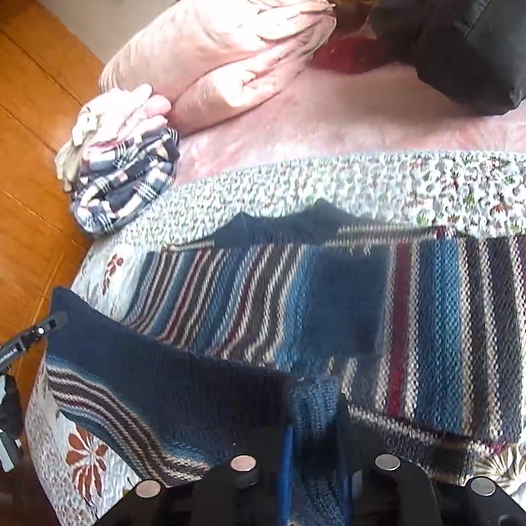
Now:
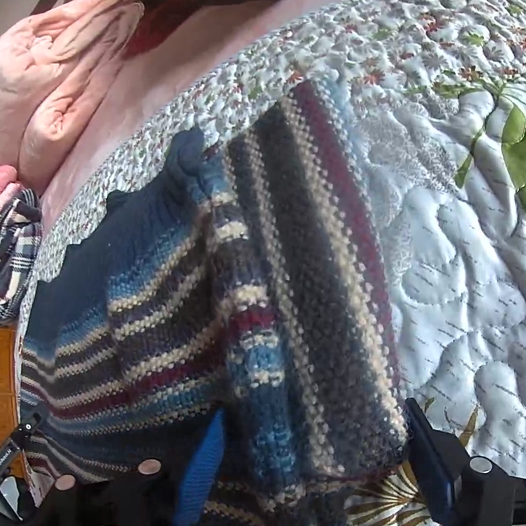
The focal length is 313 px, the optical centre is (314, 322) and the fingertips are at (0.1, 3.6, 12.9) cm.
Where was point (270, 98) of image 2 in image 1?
[480, 213]
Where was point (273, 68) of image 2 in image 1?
[484, 188]
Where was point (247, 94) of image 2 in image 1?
[462, 197]
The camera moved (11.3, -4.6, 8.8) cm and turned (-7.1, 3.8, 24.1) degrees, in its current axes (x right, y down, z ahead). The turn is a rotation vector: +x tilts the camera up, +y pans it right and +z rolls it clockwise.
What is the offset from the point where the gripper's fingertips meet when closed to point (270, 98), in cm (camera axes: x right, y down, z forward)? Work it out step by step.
Match in image 1: (480, 213)
Lens distortion: too large to triangulate
Estimated depth: about 16.9 cm
Right of the camera: about -2.9 cm
Down from the camera: about -15.1 cm
Offset = (right, down, depth) - fingertips = (-2.9, -15.1, 16.9) - (0.1, 3.6, 12.9) = (-3.0, -18.7, 4.0) cm
Between the fingers? no
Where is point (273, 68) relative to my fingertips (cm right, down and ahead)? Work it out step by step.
Match in image 1: (484, 188)
Lens distortion: too large to triangulate
Estimated depth: about 17.2 cm
Right of the camera: about -3.0 cm
Down from the camera: about -18.7 cm
Offset = (right, down, depth) - fingertips = (-3.0, -18.7, 17.2) - (0.1, 3.6, 12.9) = (-3.1, -22.3, 4.3) cm
Between the fingers? no
